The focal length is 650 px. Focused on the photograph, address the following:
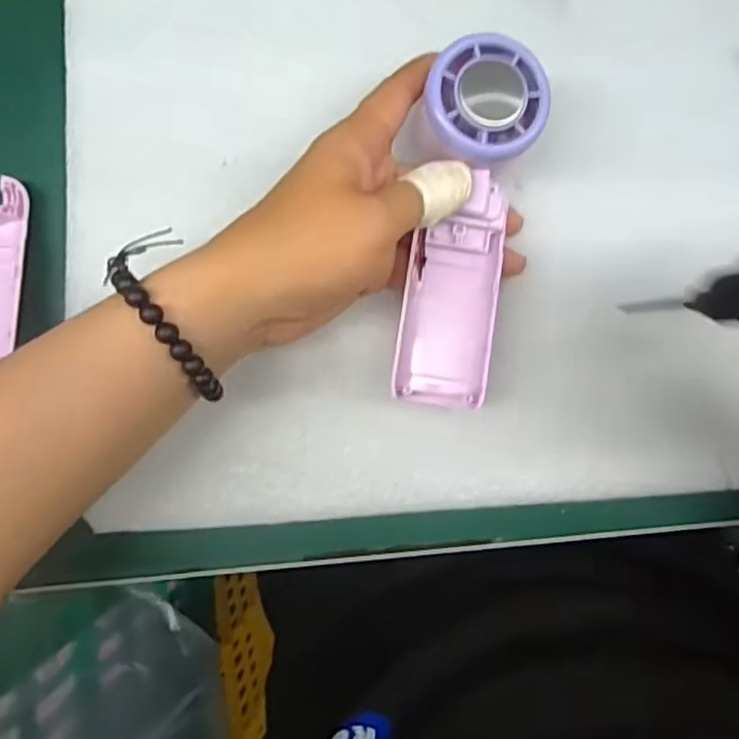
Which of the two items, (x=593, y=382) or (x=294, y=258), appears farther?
(x=593, y=382)

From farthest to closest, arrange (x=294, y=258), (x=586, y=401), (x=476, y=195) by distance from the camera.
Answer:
(x=586, y=401)
(x=476, y=195)
(x=294, y=258)

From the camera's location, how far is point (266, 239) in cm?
25.4

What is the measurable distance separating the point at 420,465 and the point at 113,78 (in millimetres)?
247

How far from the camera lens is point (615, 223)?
1.062 feet

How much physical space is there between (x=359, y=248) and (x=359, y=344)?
8.6 centimetres

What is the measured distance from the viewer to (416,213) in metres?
0.27

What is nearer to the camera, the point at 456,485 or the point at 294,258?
the point at 294,258

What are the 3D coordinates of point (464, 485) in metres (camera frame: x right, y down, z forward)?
(0.049, 0.057, 0.329)

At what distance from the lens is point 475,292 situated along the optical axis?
12.11 inches

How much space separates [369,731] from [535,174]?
264 millimetres

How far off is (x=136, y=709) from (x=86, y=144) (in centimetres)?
34.3

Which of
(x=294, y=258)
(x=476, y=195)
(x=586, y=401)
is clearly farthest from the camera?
(x=586, y=401)

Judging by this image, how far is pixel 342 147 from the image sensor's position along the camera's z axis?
0.876 feet

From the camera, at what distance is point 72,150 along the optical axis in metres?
0.33

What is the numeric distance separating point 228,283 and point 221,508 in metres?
0.13

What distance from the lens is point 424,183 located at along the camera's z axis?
0.896 feet

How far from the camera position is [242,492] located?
1.094 ft

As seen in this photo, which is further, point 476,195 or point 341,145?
point 476,195

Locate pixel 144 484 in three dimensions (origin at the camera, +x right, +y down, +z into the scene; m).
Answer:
(-0.106, 0.054, 0.334)

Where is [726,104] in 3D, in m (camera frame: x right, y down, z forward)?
(0.194, -0.144, 0.326)

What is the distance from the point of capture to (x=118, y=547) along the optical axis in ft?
1.11

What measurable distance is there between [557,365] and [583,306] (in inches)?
1.30
